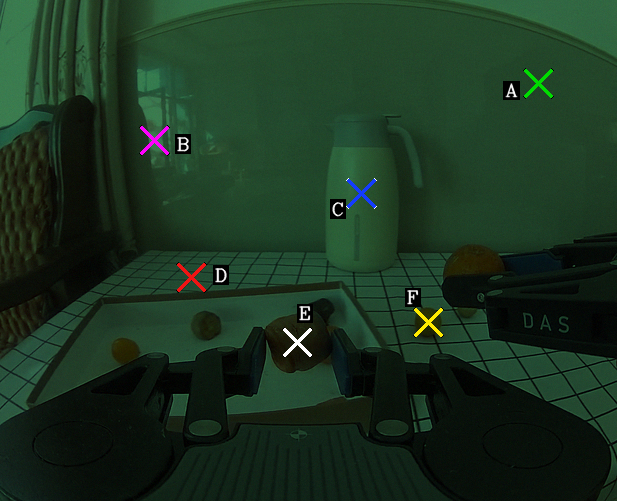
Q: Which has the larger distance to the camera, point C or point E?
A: point C
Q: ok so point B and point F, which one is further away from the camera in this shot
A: point B
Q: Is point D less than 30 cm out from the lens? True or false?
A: false
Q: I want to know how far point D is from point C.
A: 33.6 cm
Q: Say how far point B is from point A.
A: 92.9 cm
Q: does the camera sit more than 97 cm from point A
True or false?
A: false
